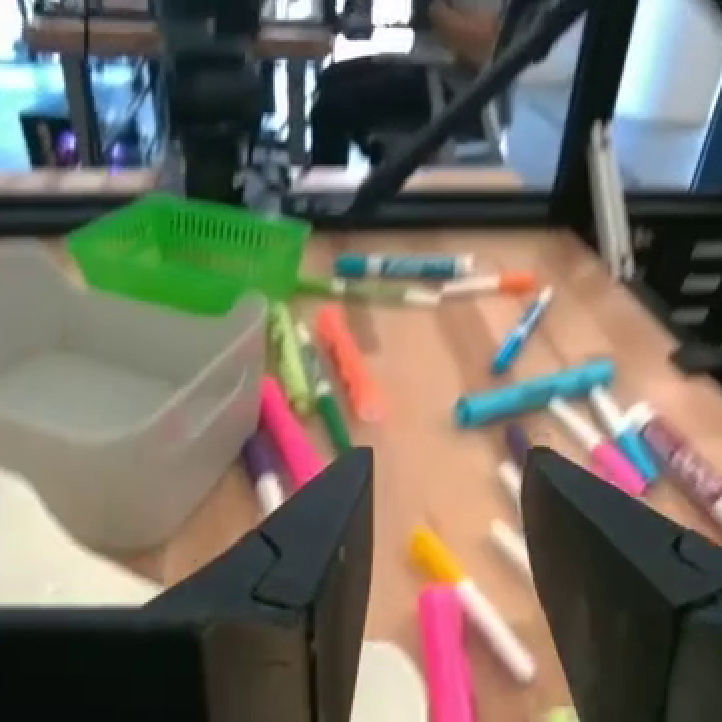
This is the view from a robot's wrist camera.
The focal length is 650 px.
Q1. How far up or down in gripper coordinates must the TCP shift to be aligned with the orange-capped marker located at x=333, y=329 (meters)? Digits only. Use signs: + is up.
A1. -0.078

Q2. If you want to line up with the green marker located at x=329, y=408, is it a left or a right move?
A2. left

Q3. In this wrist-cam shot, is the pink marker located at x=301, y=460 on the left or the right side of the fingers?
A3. left

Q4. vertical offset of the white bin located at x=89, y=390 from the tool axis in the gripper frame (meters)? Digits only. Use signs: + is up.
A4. -0.100

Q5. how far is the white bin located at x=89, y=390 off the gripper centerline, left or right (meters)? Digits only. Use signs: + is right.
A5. -0.206

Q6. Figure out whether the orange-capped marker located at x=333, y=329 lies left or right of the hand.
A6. left

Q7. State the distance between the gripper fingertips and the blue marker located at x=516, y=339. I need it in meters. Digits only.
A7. 0.379

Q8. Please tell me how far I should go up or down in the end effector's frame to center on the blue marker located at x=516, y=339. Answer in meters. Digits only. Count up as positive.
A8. -0.088

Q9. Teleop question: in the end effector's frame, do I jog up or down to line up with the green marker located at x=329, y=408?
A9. down

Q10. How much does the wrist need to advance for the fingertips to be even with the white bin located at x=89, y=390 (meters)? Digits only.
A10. 0.288

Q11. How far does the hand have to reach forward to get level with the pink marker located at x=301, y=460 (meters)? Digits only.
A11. 0.216

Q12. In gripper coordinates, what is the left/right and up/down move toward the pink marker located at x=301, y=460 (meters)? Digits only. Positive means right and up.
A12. [-0.060, -0.111]

